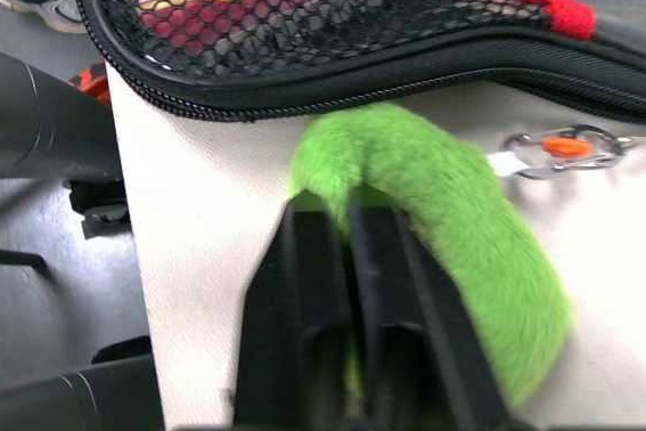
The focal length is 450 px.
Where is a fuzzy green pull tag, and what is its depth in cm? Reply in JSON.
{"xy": [456, 205], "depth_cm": 9.3}
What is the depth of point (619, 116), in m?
0.119
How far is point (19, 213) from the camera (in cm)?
83.0
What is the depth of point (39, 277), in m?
0.807
